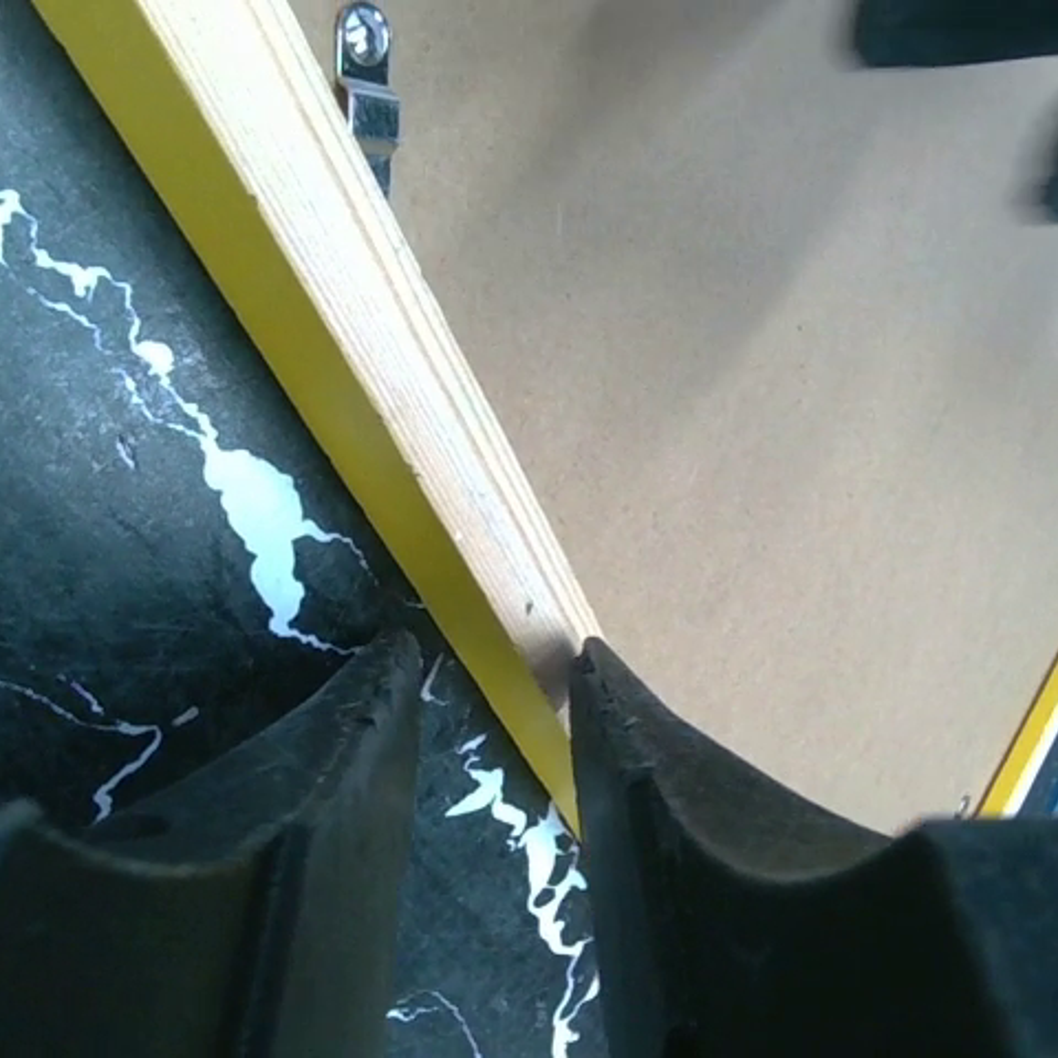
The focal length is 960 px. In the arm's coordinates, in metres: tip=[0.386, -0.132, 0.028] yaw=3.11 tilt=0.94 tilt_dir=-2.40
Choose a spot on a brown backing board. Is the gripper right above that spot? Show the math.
Brown backing board: at (796, 347)
Spot straight below the gripper: (487, 651)
Error right in the image ≈ 0.097 m
Error up in the image ≈ 0.041 m
Image right, in the arm's axes = (cos(yaw), sin(yaw)) = (cos(3.11), sin(3.11)) = (-1.000, 0.032)
Image up, in the arm's axes = (-sin(yaw), cos(yaw)) = (-0.032, -1.000)
Move = error right * image right + error up * image up = 0.097 * (-1.000, 0.032) + 0.041 * (-0.032, -1.000) = (-0.098, -0.038) m
New position = tip + move = (0.386, -0.132) + (-0.098, -0.038) = (0.288, -0.170) m
Distance to move = sqrt((-0.098)^2 + (-0.038)^2) = 0.105 m
Lined up (within 0.02 m)? 0.105 >= 0.02, so no
